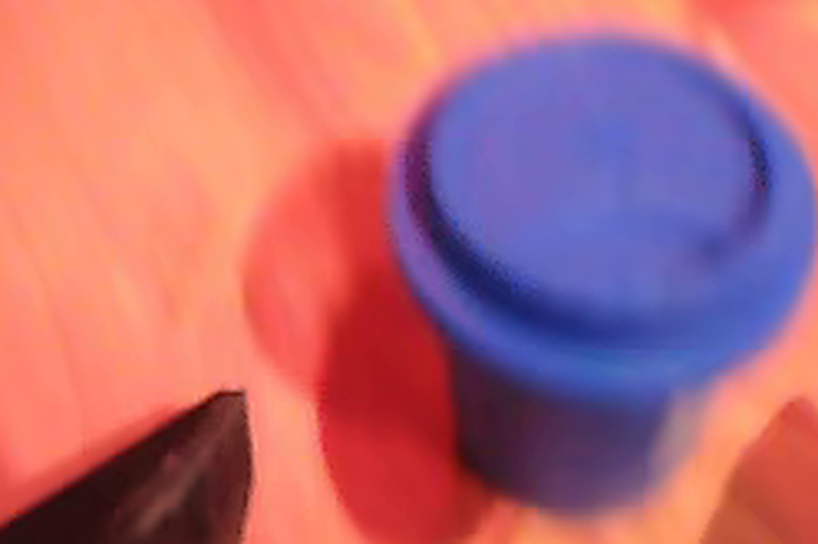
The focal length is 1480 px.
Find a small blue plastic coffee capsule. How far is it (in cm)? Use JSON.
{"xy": [608, 215], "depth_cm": 11.7}
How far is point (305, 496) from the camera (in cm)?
14.6
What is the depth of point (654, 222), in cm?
11.7
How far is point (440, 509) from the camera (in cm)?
14.6
